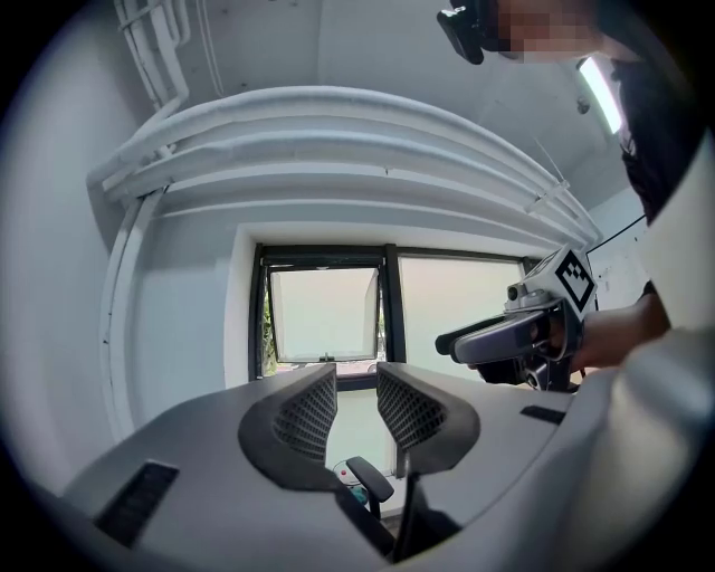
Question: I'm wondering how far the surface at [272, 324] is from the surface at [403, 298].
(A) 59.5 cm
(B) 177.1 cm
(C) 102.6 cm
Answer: C

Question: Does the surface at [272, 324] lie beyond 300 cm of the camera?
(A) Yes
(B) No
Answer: B

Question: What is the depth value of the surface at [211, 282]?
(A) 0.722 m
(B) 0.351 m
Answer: A

